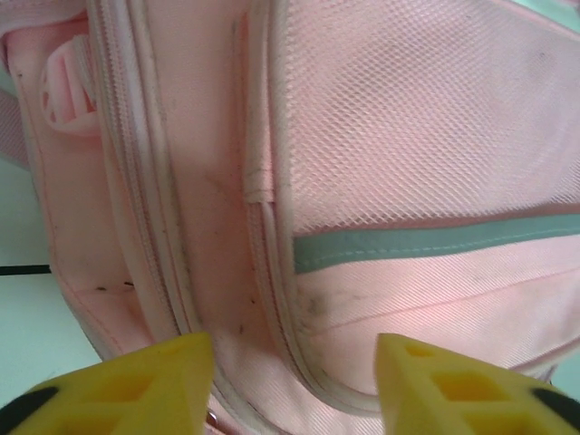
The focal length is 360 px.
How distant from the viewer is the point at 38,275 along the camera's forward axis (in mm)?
158

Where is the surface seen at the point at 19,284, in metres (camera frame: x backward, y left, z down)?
(-0.154, 0.117, 0.028)

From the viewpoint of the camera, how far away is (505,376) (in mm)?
68

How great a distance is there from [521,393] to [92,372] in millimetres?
79

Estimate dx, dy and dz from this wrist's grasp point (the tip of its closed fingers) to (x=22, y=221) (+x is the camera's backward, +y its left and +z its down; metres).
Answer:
(-0.065, 0.121, -0.033)

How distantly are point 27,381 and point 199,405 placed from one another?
0.372 ft

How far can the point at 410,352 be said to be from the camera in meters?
0.079

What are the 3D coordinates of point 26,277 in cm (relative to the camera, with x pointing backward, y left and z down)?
(-15.6, 11.5, 2.6)

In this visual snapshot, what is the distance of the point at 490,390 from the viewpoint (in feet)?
0.219

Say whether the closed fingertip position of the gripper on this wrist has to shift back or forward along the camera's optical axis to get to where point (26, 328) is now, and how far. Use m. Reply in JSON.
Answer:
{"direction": "forward", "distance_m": 0.059}

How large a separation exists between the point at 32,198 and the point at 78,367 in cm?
8.0

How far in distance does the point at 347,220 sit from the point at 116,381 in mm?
66

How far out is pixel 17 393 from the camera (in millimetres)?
148

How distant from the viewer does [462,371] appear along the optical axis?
70mm

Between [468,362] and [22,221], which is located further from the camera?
[22,221]

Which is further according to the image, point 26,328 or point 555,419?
point 26,328

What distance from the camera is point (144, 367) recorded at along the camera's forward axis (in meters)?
0.072

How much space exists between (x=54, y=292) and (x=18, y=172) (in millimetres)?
57

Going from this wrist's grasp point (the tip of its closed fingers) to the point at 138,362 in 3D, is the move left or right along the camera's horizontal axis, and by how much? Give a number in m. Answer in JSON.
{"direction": "left", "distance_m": 0.032}

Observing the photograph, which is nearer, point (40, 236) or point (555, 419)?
point (555, 419)

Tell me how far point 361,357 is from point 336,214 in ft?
0.137

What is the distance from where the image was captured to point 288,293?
0.096 meters

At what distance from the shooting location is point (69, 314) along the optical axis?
162 millimetres

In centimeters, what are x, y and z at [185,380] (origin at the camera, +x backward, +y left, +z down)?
(-7.3, 2.1, 3.3)

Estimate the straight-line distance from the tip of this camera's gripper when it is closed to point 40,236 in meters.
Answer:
0.136
